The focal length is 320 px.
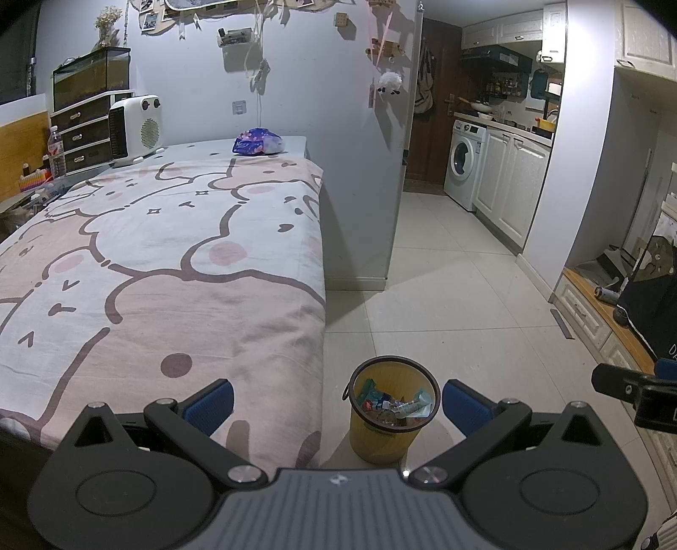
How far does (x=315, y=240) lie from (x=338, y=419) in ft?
2.546

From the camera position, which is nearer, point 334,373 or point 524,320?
point 334,373

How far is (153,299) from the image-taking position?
25.7 cm

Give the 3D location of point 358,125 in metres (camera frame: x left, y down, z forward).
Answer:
(-0.080, -0.727, 1.096)

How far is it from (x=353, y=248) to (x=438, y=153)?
2397mm

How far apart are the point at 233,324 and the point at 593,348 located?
1769 millimetres

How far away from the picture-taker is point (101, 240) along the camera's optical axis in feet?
1.175

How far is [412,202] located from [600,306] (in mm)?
1952

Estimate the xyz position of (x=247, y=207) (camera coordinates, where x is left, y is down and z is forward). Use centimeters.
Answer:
(13.5, -15.1, 44.0)

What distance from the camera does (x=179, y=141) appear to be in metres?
1.056

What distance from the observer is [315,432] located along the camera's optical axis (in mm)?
178

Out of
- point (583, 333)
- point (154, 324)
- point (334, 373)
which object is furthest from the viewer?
point (583, 333)

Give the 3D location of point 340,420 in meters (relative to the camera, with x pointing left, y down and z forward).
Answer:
(-0.010, 0.372, 1.009)

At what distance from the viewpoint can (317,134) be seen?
1111 millimetres

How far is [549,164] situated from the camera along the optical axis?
1492 millimetres

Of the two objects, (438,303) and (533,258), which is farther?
(533,258)

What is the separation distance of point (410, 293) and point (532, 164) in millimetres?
1310

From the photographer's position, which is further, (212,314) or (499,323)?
(499,323)

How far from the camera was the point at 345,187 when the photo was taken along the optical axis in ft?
4.146

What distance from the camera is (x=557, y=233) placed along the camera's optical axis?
5.007ft

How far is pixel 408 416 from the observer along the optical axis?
84.2 cm

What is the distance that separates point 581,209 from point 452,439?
140.6cm

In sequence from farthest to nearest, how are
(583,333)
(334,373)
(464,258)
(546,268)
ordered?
(464,258) > (546,268) > (583,333) > (334,373)
